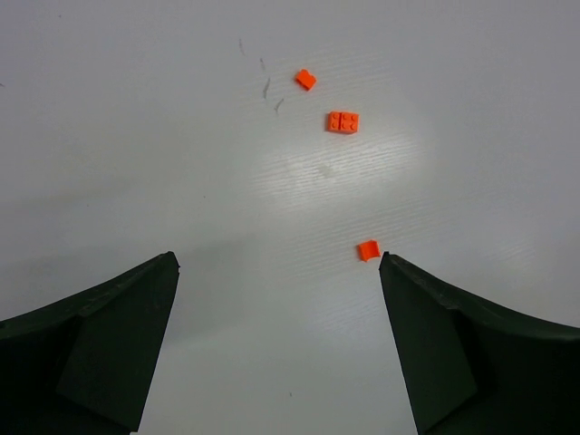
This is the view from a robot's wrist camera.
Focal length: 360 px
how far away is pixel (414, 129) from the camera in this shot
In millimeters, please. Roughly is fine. 337
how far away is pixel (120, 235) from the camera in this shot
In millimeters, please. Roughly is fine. 282
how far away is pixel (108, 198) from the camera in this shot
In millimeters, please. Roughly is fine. 278
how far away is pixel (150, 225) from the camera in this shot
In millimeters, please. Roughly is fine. 287
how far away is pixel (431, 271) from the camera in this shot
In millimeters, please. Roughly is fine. 351
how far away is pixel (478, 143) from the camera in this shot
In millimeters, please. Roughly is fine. 355
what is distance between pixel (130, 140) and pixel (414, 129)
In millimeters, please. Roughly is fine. 252
